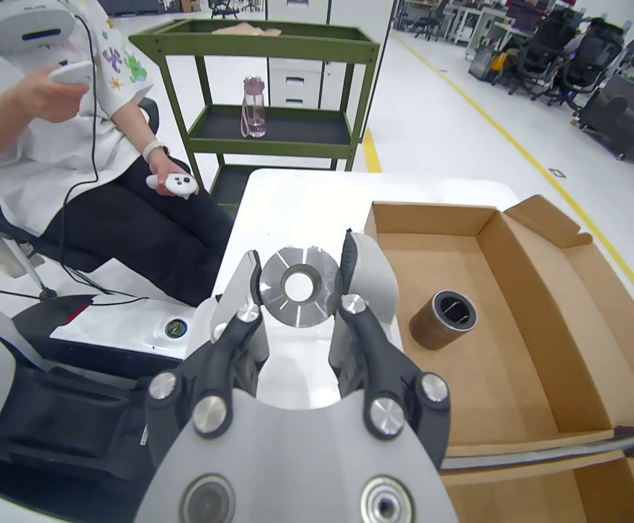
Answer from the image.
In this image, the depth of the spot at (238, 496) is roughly 0.04 m.
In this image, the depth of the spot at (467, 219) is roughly 0.39 m.
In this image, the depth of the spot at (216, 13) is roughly 3.31 m.
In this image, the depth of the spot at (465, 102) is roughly 2.36 m.
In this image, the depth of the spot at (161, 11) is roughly 4.02 m.
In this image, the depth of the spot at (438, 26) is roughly 4.01 m.
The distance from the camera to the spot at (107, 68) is 0.51 m.
